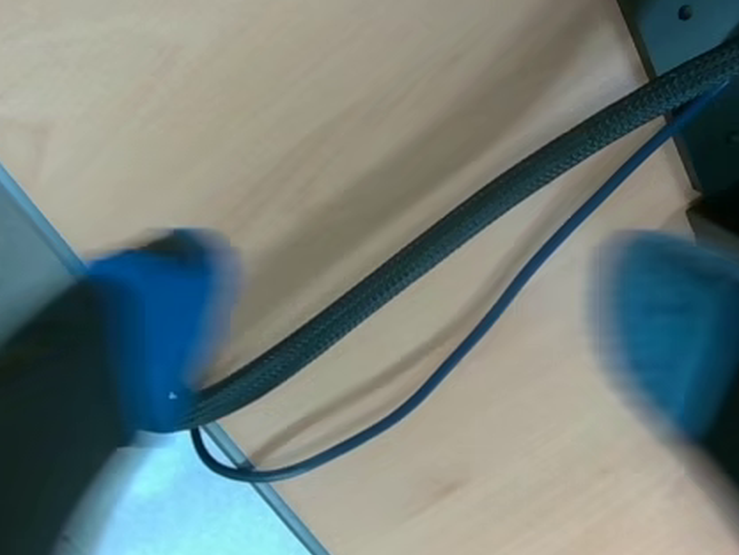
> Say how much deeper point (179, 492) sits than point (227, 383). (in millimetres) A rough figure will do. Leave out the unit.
869
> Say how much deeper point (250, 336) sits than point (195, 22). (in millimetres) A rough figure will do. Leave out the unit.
53
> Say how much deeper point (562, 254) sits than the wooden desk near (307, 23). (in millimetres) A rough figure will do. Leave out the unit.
61
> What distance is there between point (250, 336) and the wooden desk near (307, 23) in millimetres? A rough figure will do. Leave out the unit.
130
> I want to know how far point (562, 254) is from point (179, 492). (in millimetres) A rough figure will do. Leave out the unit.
993
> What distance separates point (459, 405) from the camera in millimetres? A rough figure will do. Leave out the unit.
335
